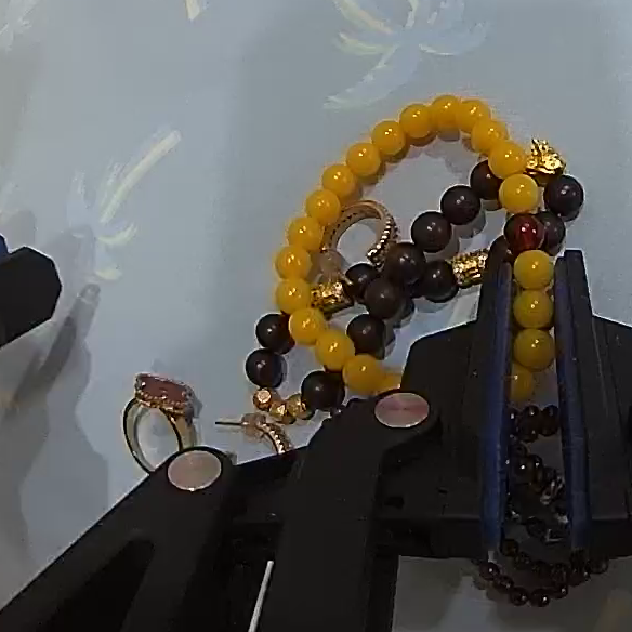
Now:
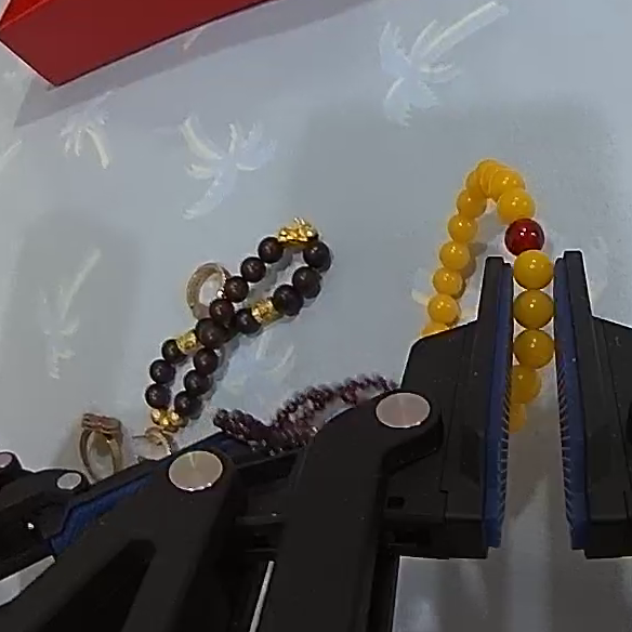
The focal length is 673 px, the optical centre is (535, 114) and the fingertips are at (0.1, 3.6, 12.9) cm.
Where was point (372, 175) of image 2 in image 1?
out of view
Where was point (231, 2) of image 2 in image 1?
out of view
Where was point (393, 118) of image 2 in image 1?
out of view
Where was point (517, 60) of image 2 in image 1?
out of view
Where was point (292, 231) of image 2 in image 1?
[531, 156]
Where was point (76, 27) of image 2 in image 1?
out of view
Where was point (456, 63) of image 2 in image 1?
out of view
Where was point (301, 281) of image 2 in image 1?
[536, 230]
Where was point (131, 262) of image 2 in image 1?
[227, 160]
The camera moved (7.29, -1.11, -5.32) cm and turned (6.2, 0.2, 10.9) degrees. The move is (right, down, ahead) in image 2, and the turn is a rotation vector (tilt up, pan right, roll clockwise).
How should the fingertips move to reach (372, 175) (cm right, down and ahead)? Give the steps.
In image 1: out of view, so can't triangulate
Depth ~ 19.7 cm
Right of the camera = (x - centre x) * depth / focal length = (372 - 535) * 19.7 / 673 = -4.8 cm
Down from the camera = (y - centre y) * depth / focal length = (175 - 114) * 19.7 / 673 = 1.8 cm
From the fingertips = (right, down, depth) - fingertips = (-4.8, 1.8, 19.7) - (0.1, 3.6, 12.9) = (-4.9, -1.8, 6.8) cm
Is that point where the fingertips would close? no
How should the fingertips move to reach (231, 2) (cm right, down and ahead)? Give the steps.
In image 1: out of view, so can't triangulate
Depth ~ 26.0 cm
Right of the camera ~ -12.8 cm
Down from the camera ~ -4.7 cm
From the fingertips = (right, down, depth) - fingertips = (-12.8, -4.7, 26.0) - (0.1, 3.6, 12.9) = (-12.9, -8.3, 13.1) cm
Is that point where the fingertips would close? no
